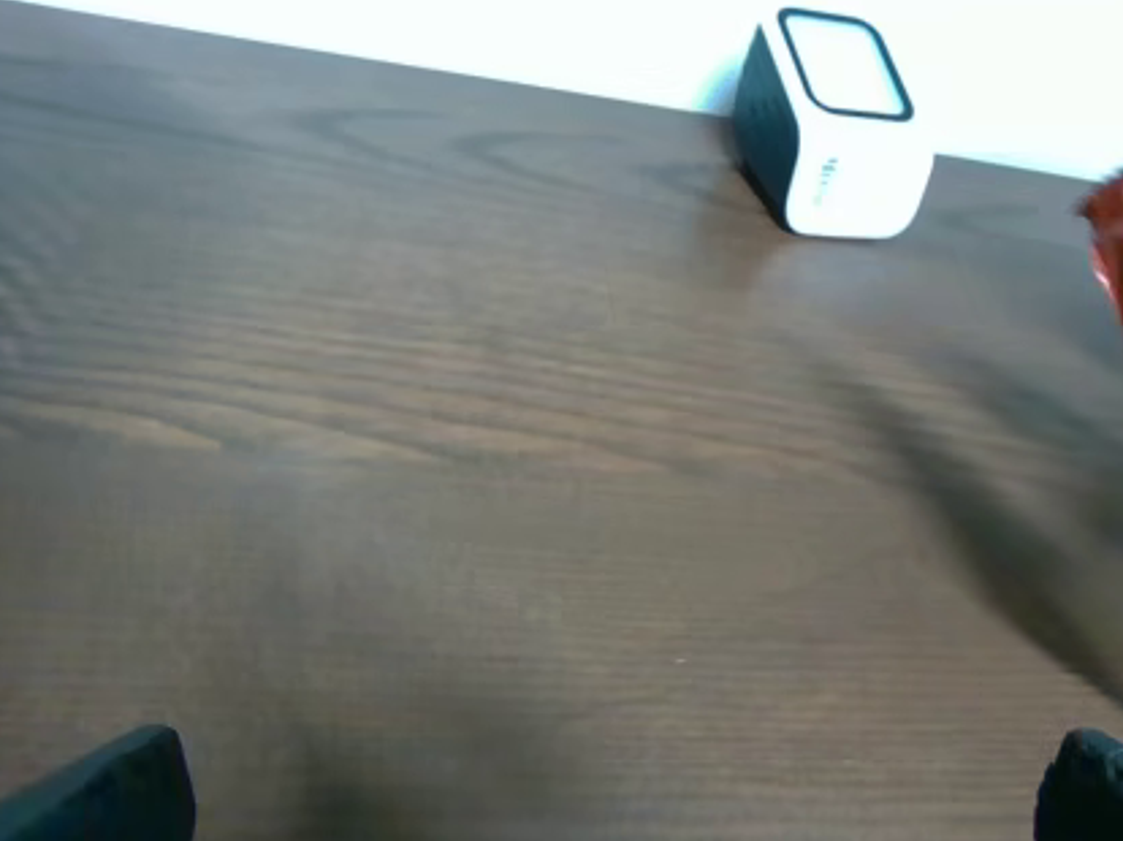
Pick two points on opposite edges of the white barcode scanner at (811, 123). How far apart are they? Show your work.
Actual size: about 11.3 cm
Edge pixels: (733, 123), (918, 123)
Size in the image = 918 - 733 = 185 px
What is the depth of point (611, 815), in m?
0.240
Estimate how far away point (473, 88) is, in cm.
55.0
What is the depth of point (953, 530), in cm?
35.4
